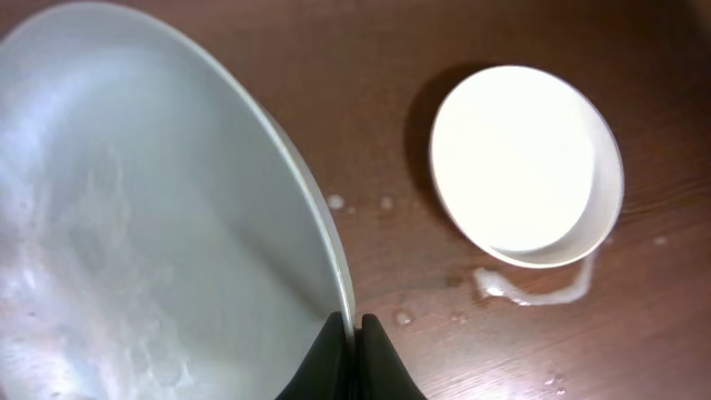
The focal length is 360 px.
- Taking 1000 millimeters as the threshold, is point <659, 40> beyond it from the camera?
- no
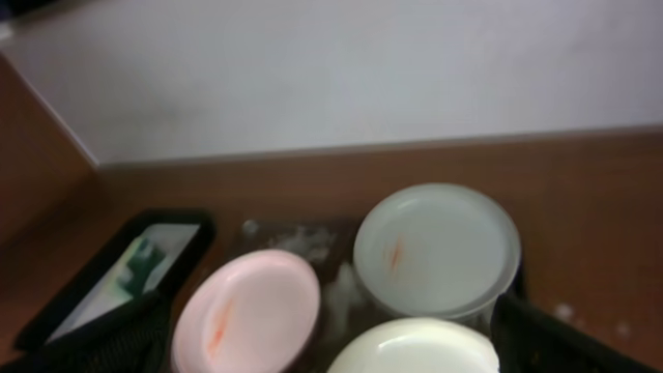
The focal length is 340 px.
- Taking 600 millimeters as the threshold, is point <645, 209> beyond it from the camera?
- no
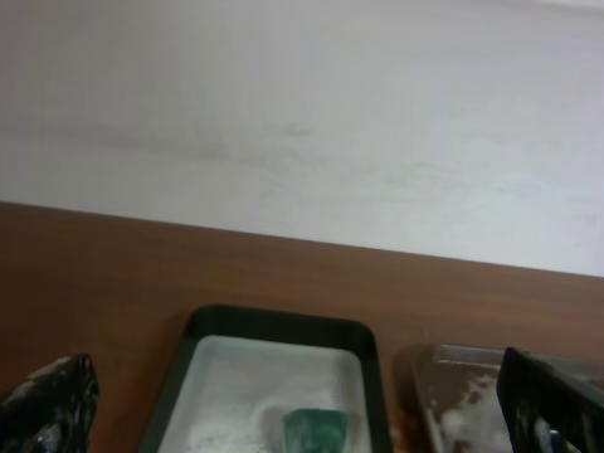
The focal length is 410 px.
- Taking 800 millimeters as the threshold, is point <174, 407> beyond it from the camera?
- no
